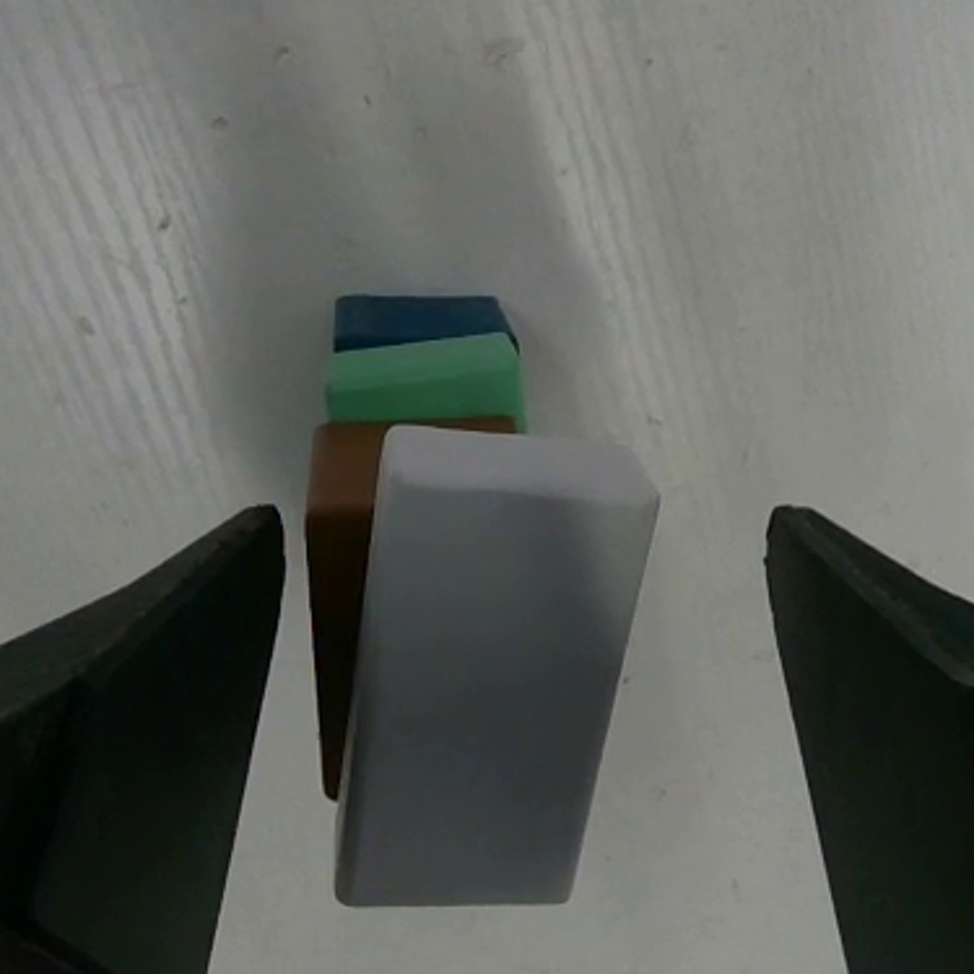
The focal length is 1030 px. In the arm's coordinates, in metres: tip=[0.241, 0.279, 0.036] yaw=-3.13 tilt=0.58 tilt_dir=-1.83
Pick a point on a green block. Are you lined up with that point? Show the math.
Green block: at (448, 380)
Spot straight below the gripper: (530, 507)
Error right in the image ≈ -0.011 m
Error up in the image ≈ 0.017 m
Image right, in the arm's axes = (cos(yaw), sin(yaw)) = (cos(-3.13), sin(-3.13)) = (-1.000, -0.012)
Image up, in the arm's axes = (-sin(yaw), cos(yaw)) = (0.012, -1.000)
Move = error right · image right + error up · image up = -0.011 · (-1.000, -0.012) + 0.017 · (0.012, -1.000) = (0.011, -0.017) m
Goal = tip + move = (0.241, 0.279) + (0.011, -0.017) = (0.252, 0.262) m
Length of the move = √(0.011² + (-0.017)²) = 0.02025 m
Lined up (within 0.02 m)? 0.02025 ≥ 0.02, so no
